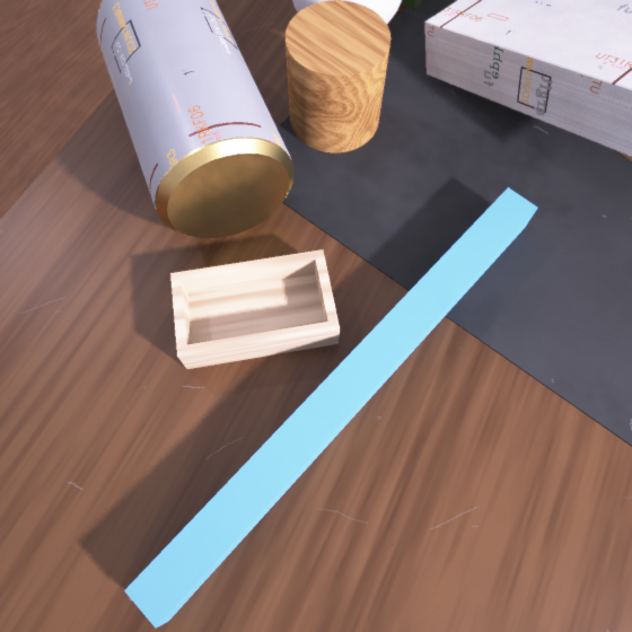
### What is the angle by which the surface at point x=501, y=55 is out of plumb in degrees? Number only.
0

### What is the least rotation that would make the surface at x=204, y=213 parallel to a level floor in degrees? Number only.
90

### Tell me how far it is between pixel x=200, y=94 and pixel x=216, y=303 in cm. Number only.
9.3

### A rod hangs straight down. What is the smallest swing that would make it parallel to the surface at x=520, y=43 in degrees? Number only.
73

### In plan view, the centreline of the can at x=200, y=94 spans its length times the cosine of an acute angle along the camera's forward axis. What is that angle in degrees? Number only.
22

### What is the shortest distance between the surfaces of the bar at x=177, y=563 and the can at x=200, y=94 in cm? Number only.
7.5

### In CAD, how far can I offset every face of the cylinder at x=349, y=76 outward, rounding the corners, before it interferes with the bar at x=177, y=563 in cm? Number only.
7.9

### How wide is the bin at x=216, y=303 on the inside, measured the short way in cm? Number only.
3.2

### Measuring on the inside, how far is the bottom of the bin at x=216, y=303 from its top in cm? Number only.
1.5

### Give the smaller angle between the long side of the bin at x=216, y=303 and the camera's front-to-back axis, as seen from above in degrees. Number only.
80

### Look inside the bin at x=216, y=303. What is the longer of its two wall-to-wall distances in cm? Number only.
6.3

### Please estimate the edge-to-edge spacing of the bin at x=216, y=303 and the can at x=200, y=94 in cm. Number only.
2.0

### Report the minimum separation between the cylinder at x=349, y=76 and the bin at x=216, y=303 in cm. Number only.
7.2

